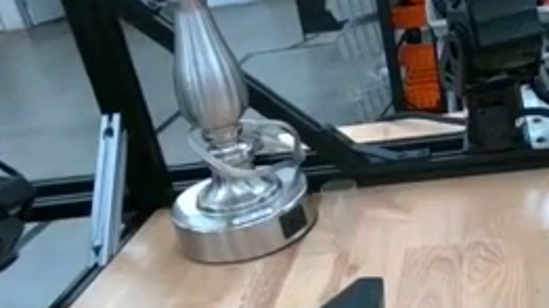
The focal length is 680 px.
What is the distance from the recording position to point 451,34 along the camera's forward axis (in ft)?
1.926

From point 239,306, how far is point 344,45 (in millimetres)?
2250

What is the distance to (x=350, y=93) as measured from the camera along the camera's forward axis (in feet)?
9.814

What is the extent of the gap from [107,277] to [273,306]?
6.89 inches

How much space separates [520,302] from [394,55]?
2113 millimetres

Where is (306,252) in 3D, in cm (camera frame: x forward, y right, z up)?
(55.3, 2.8, -8.0)

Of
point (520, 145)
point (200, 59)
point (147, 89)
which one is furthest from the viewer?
point (147, 89)

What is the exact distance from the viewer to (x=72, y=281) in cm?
61.2

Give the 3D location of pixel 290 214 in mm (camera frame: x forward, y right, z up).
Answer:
(570, 15, -51)

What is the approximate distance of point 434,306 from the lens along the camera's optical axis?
1.449 ft

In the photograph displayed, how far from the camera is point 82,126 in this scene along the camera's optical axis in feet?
12.566

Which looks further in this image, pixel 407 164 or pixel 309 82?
pixel 309 82

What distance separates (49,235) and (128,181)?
100 millimetres

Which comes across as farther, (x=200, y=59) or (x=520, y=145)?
(x=520, y=145)

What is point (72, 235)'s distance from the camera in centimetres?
70.5

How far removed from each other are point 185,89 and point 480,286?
0.908 feet

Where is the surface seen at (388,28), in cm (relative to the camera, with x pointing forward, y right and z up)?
(244.4, 41.9, 45.5)

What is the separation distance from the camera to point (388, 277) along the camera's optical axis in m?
0.489

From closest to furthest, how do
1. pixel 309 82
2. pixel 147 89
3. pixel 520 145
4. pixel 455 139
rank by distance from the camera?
pixel 520 145, pixel 455 139, pixel 147 89, pixel 309 82

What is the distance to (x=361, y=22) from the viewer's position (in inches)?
100.36

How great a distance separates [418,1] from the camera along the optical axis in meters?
2.332

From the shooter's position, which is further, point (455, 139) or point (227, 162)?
point (455, 139)

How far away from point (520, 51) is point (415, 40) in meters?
1.899
